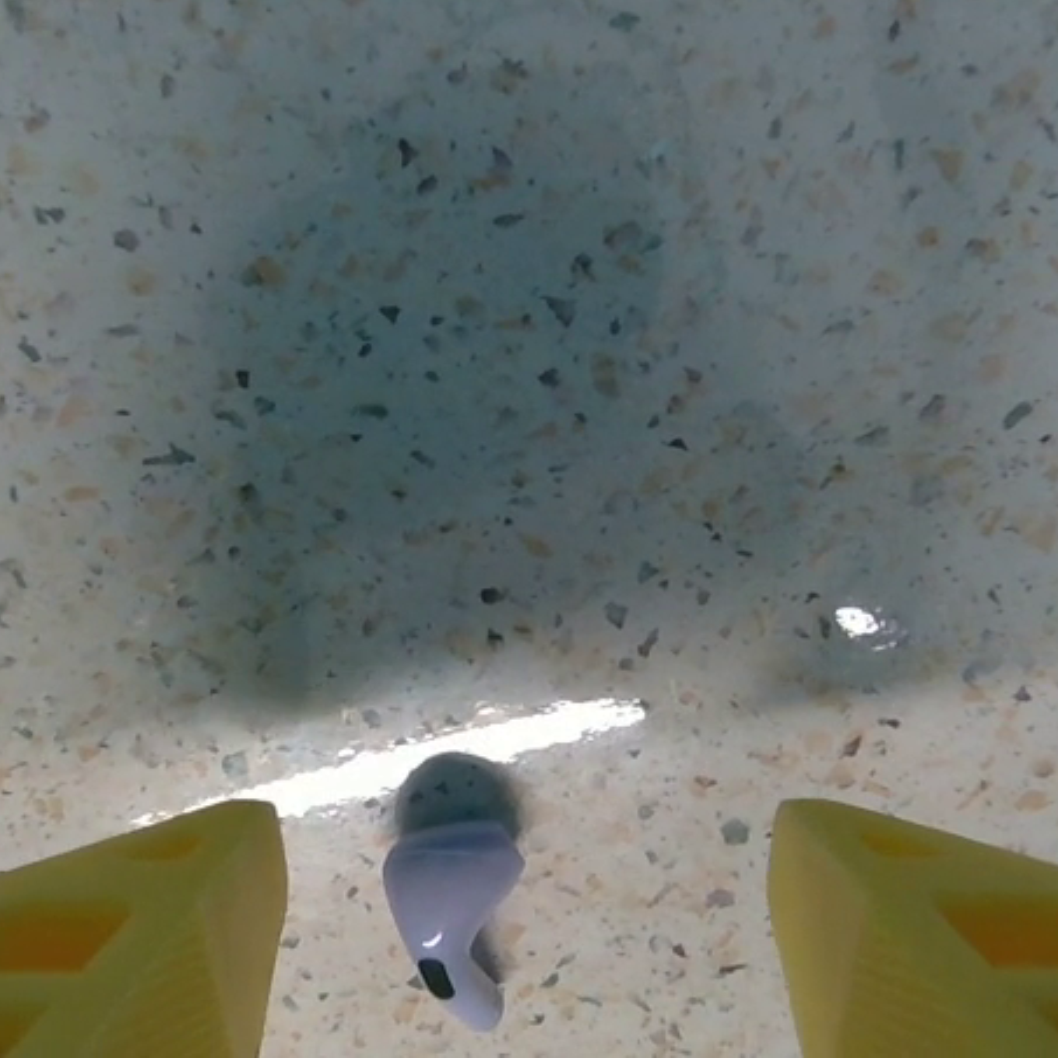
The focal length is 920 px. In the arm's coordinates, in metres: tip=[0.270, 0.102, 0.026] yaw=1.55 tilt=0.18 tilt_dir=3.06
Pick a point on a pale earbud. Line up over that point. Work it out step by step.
Pale earbud: pixel (449, 872)
Spot straight below the gripper: (523, 757)
Error right in the image ~ -0.009 m
Error up in the image ~ -0.009 m
Image right, in the arm's axes = (cos(yaw), sin(yaw)) = (cos(1.55), sin(1.55)) = (0.021, 1.000)
Image up, in the arm's axes = (-sin(yaw), cos(yaw)) = (-1.000, 0.021)
Move = error right * image right + error up * image up = -0.009 * (0.021, 1.000) + (-0.009) * (-1.000, 0.021) = (0.009, -0.009) m
Goal = tip + move = (0.270, 0.102) + (0.009, -0.009) = (0.279, 0.093) m
Length of the move = sqrt(0.009**2 + (-0.009)**2) = 0.013 m
Lined up before the move (within 0.02 m)? 0.013 < 0.02, so yes
